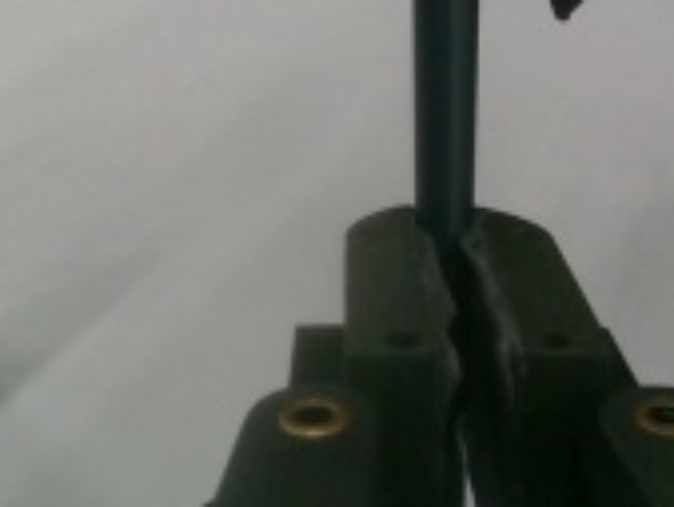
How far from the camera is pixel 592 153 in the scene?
0.308 meters

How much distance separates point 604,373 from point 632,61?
1.074ft

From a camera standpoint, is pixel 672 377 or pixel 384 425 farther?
pixel 672 377

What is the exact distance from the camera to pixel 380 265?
0.092m

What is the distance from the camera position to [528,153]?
30.1 cm

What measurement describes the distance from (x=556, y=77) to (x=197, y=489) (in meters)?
0.237

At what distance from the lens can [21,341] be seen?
20.2 centimetres

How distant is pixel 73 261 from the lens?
22.5cm

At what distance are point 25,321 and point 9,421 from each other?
0.029 meters

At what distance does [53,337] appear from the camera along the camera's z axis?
204mm

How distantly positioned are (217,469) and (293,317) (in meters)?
0.049

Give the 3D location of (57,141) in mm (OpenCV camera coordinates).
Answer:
(-84, -34, 262)

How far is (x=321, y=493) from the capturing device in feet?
0.201

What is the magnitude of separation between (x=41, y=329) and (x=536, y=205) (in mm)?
156

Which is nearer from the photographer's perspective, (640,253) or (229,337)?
(229,337)

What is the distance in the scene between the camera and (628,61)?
0.369 metres

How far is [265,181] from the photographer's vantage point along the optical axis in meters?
0.264

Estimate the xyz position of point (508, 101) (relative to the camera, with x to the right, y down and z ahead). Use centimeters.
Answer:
(6.5, -5.8, 32.6)

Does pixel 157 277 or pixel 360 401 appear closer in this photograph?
pixel 360 401

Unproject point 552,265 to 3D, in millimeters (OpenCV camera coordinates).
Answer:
(22, 1, 90)

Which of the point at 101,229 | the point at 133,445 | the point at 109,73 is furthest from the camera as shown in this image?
the point at 109,73

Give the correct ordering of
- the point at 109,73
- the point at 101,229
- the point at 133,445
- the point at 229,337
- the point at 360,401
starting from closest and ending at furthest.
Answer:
1. the point at 360,401
2. the point at 133,445
3. the point at 229,337
4. the point at 101,229
5. the point at 109,73
